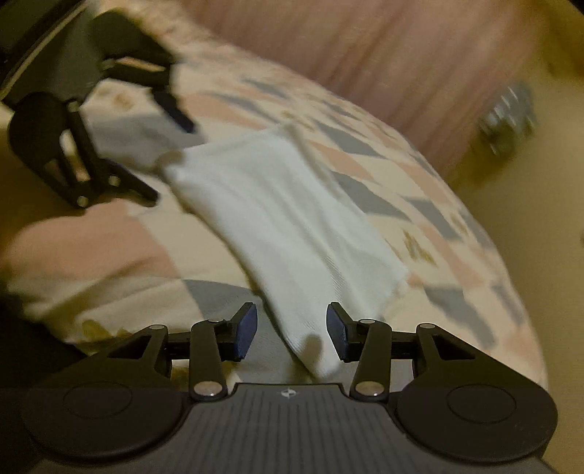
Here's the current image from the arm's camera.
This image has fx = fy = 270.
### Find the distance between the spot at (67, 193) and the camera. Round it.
~12 cm

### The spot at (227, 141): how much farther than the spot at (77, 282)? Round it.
~15 cm

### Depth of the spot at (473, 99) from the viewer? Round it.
~156 cm

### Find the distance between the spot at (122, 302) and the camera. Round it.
~13 cm

